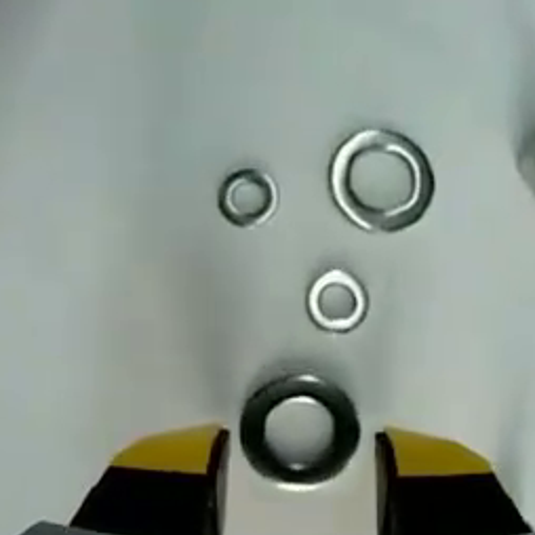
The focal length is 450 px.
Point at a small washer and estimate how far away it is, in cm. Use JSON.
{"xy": [333, 281], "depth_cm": 13.6}
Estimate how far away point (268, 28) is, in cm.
15.8
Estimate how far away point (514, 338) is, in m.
0.132
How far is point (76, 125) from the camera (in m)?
0.150
